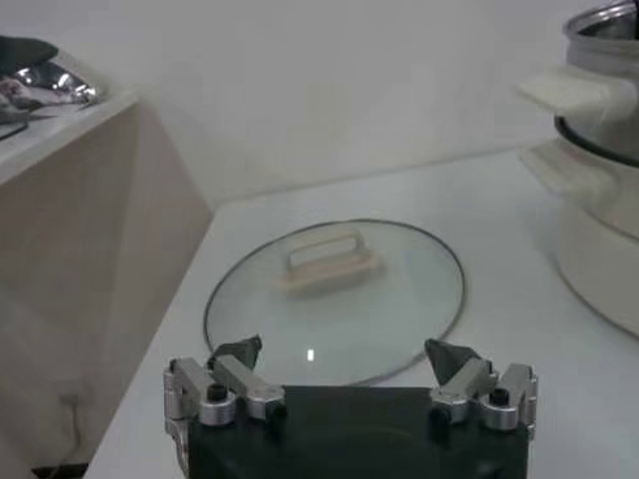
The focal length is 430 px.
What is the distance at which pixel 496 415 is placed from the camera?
14.0 cm

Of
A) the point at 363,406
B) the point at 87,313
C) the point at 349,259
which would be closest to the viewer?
the point at 363,406

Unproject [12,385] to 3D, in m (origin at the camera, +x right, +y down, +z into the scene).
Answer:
(-0.716, 0.341, 1.004)

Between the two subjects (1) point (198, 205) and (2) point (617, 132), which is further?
(1) point (198, 205)

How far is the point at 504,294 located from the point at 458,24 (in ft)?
1.278

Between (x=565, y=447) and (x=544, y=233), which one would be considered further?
(x=544, y=233)

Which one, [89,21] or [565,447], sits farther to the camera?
[89,21]

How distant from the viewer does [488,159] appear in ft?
2.130

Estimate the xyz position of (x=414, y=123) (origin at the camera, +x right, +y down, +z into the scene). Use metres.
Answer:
(0.146, -0.179, 0.654)

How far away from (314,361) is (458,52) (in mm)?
475

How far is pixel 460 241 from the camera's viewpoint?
0.490 m

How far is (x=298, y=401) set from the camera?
0.509 ft

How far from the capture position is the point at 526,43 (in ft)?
1.926

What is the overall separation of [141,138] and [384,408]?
2.135 feet

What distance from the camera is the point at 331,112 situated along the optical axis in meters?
0.650

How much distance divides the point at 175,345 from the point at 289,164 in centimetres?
36.0

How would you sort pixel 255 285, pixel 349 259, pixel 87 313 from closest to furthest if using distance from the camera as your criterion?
pixel 349 259, pixel 255 285, pixel 87 313

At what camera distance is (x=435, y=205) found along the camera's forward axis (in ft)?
1.875

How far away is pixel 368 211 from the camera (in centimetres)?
59.7

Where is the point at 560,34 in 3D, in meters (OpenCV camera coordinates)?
(0.333, -0.283, 0.579)

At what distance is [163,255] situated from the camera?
0.797 meters

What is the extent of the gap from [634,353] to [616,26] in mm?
275

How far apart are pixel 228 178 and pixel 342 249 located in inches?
13.35
